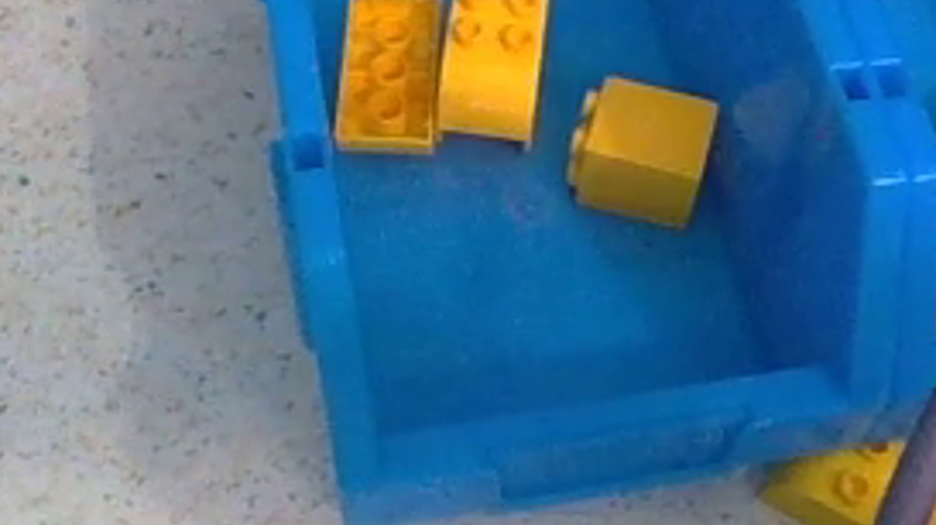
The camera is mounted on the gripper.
If the yellow lego at (495, 25) and the yellow brick at (642, 142) swapped places, which way would the yellow lego at (495, 25) have to move across the image, right or left?
A) left B) right
Answer:
B
Tap the yellow brick at (642, 142) on its side nearest the yellow lego at (495, 25). Does it scoot left or right as the camera sees it?
A) left B) right
Answer:
B
